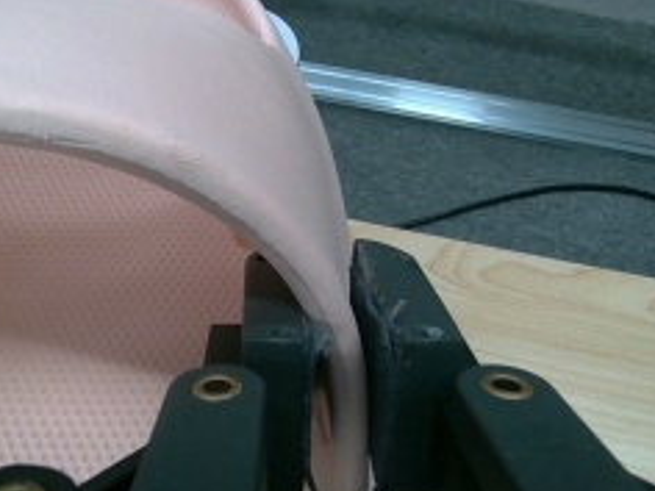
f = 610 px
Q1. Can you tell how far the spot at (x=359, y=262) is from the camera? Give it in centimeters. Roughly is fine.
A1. 10

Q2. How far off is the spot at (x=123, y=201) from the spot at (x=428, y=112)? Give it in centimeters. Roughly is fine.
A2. 113

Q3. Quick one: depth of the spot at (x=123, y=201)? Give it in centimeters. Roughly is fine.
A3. 17

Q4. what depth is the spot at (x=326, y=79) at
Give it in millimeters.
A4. 1252

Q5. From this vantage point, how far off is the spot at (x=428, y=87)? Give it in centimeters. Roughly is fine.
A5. 126

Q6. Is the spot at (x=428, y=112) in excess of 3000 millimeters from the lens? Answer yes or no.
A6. no

